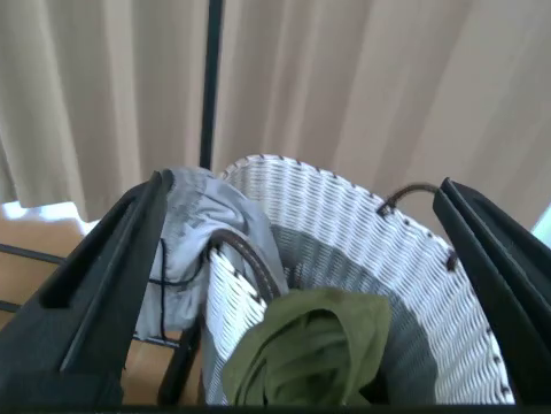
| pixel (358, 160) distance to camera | 921 millimetres. |
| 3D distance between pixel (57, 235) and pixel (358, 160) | 787 millimetres. |
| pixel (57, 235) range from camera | 965 millimetres. |
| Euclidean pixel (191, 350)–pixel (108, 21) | 681 millimetres. |
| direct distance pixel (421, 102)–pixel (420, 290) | 452 millimetres. |
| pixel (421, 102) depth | 829 millimetres. |
